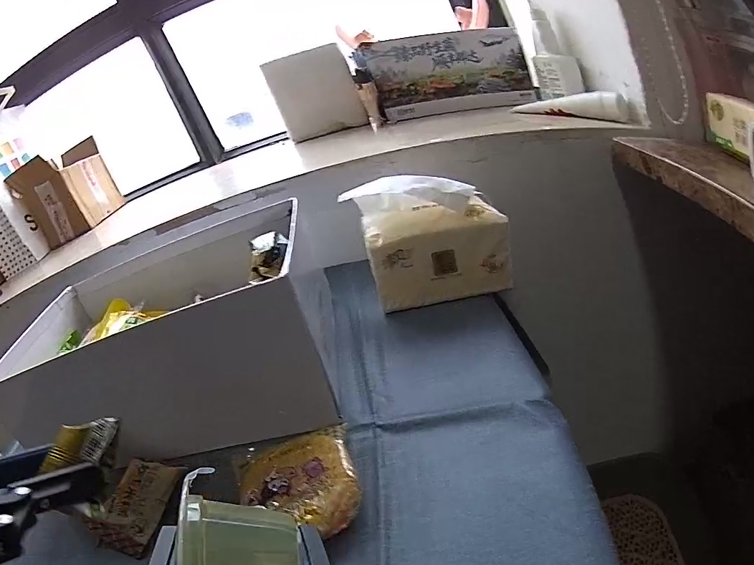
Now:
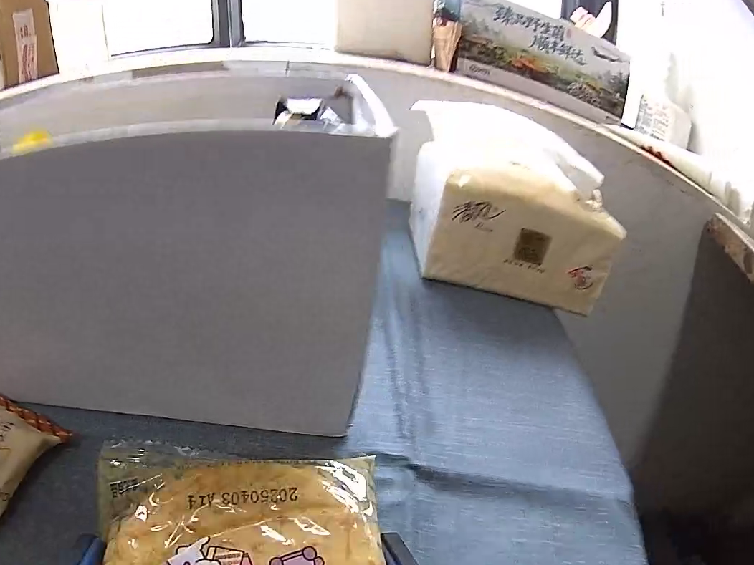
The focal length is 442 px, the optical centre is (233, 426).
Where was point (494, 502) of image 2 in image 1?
[433, 429]
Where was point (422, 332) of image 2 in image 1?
[384, 350]
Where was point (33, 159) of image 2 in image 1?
[140, 330]
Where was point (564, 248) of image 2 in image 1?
[467, 252]
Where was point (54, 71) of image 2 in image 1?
[86, 227]
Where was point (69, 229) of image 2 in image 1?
[166, 358]
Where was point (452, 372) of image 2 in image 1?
[404, 367]
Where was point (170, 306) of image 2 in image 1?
[224, 381]
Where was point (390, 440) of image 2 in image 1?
[366, 416]
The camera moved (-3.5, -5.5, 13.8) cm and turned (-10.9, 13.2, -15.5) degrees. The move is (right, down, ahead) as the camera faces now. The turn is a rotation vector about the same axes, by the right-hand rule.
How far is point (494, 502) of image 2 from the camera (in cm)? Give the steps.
Match in image 1: (433, 429)
Lens distortion: too large to triangulate
Depth ≈ 15.2 cm
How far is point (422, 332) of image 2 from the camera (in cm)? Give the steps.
Match in image 1: (384, 350)
Lens distortion: too large to triangulate
Depth ≈ 21.9 cm
